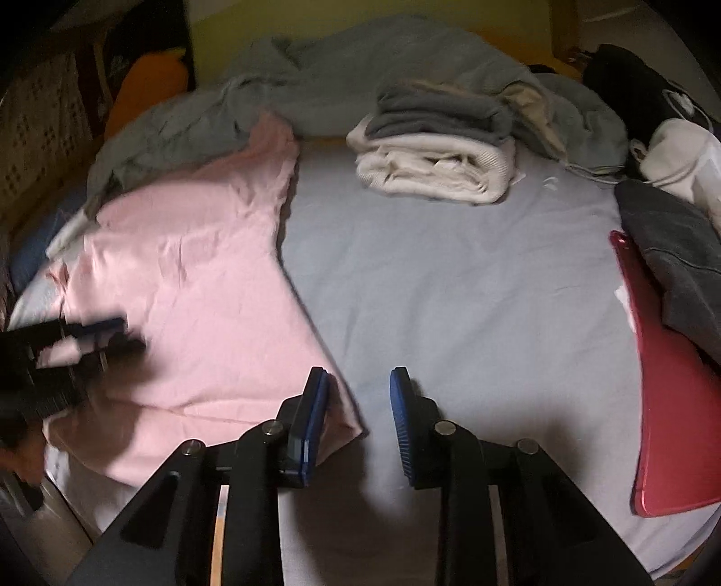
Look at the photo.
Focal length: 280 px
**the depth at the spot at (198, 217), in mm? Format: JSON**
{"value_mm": 279}

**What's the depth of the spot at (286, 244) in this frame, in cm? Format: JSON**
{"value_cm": 21.8}

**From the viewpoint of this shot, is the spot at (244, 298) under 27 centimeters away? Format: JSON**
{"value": true}

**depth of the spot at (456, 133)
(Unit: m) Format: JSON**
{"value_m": 0.210}

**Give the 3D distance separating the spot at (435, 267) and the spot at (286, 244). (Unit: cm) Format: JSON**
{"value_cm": 11.9}

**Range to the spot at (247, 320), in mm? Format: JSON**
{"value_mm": 163}

